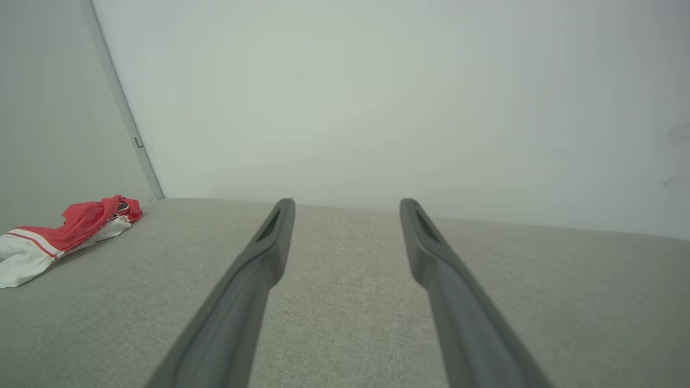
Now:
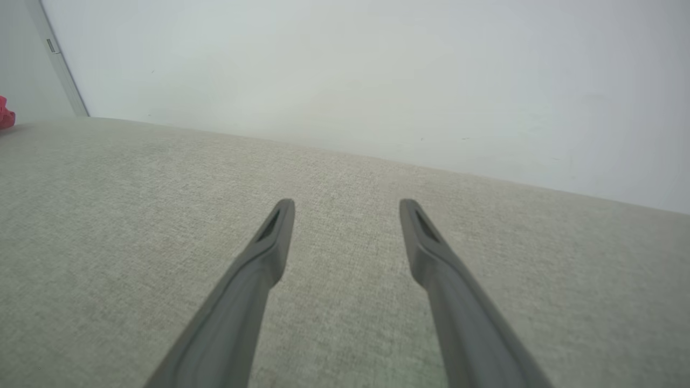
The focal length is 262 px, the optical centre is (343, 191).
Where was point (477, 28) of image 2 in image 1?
[460, 117]
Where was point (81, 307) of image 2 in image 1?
[282, 311]
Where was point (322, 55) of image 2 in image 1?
[352, 141]
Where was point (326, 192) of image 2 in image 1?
[379, 243]
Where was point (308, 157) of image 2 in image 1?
[359, 219]
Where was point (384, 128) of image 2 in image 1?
[403, 187]
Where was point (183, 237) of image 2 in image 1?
[312, 275]
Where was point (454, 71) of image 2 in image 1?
[448, 145]
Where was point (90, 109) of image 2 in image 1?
[164, 188]
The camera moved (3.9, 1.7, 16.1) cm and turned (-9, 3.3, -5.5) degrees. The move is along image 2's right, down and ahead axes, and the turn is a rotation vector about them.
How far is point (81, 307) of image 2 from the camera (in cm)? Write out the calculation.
Same point in image 1: (282, 311)
Lens distortion: too large to triangulate
Depth by eye ≈ 12.2 cm
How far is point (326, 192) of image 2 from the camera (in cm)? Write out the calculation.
Same point in image 1: (379, 243)
Lens distortion: small
Without the rotation = (379, 243) rotated by (9, -3.3, 5.5) degrees = (360, 203)
Parallax in x = 360 − 326 = 34 px
Pixels from centre = 360 − 343 = 17 px
Depth = (focal length × move right − pixels from centre × move ahead) / parallax = (262 × 3.9 − 17 × 16.1) / 34 = (1021.8 − 273.7) / 34 = 748.1 / 34 = 22.0 cm
